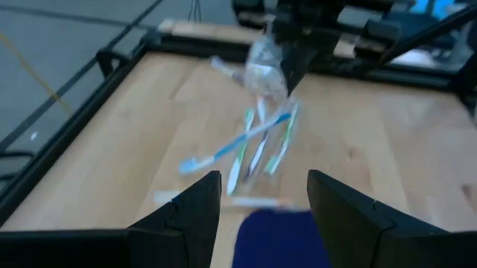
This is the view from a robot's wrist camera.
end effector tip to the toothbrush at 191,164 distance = 28.1 cm
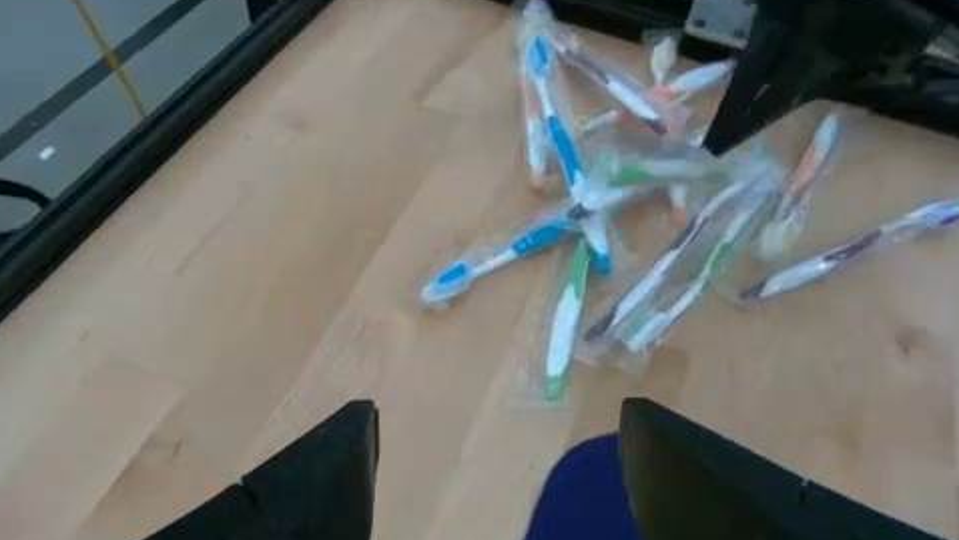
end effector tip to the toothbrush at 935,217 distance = 44.6 cm
